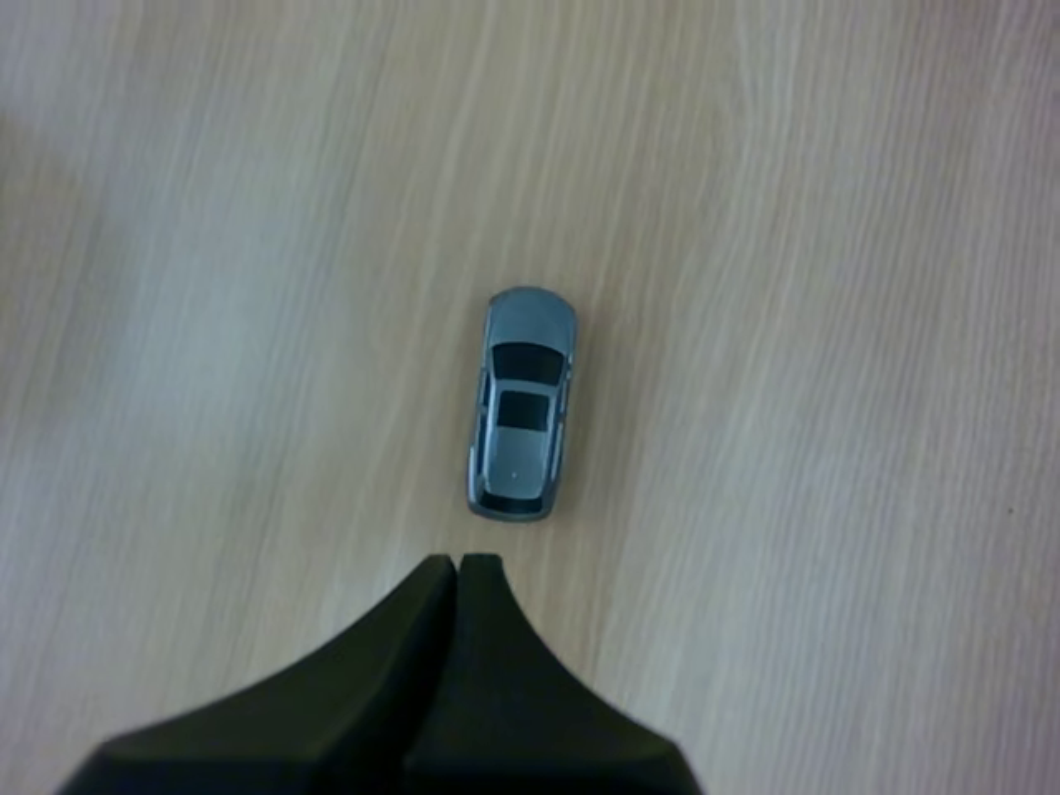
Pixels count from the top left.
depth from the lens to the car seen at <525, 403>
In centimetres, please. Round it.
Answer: 18
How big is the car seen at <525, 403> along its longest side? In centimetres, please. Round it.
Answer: 7
